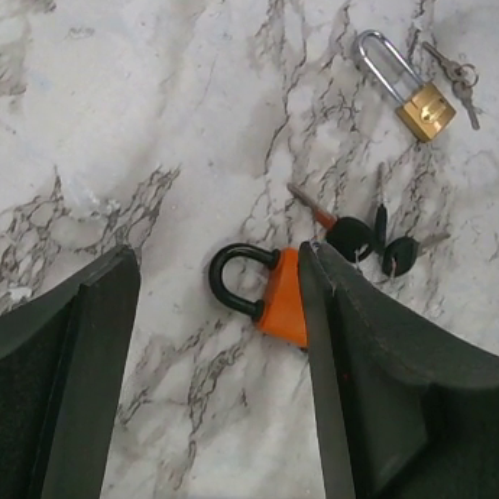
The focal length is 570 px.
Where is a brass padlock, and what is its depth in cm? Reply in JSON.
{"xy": [424, 112], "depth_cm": 32.8}
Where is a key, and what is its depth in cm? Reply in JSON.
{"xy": [402, 253], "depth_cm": 29.9}
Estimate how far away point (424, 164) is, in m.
0.334
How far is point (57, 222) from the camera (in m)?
0.255
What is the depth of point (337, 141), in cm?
31.7
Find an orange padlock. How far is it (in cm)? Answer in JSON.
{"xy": [276, 314], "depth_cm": 26.1}
